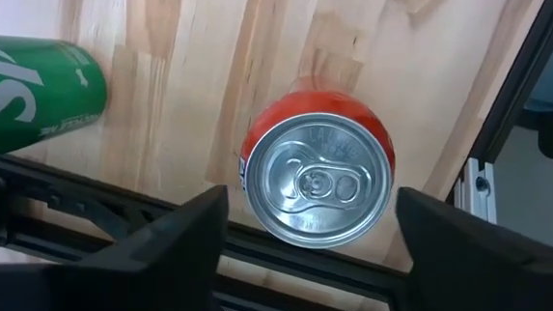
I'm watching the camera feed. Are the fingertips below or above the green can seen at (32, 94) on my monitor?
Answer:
Below
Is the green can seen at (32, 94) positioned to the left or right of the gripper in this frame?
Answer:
Left
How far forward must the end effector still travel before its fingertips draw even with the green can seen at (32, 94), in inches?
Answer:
~2.7 inches
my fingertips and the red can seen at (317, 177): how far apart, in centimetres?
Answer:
~1.0 centimetres
